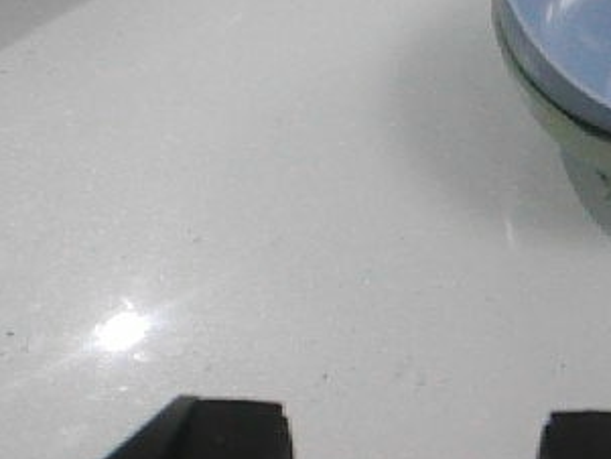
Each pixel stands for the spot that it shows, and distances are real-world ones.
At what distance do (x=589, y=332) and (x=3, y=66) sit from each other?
285 mm

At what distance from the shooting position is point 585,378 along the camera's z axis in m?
0.340

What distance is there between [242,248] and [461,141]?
0.320ft

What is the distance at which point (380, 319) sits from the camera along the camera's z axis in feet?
1.204

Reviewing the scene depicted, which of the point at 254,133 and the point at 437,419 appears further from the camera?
the point at 254,133

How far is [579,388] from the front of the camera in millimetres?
339

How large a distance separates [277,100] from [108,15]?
0.098m

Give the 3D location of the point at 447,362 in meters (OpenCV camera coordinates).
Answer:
(0.051, 0.048, 0.354)

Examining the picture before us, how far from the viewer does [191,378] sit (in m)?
0.371

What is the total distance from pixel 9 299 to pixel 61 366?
39mm

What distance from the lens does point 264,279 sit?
1.265 ft

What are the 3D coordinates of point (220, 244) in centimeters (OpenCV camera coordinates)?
(-3.3, 0.6, 39.7)

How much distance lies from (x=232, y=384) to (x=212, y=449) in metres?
0.262

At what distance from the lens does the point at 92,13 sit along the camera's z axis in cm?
47.3

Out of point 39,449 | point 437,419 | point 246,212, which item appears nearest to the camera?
point 437,419

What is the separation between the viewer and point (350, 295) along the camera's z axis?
375 mm

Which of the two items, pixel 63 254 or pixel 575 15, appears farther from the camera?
pixel 63 254

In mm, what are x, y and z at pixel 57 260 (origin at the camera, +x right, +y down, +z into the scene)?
(-97, 13, 408)

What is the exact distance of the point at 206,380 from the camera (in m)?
0.370

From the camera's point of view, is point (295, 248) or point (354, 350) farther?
point (295, 248)

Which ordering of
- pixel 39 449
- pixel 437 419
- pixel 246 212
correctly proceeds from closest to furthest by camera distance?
pixel 437 419 → pixel 39 449 → pixel 246 212

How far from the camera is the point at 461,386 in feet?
1.141

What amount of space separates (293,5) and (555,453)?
37.3 cm
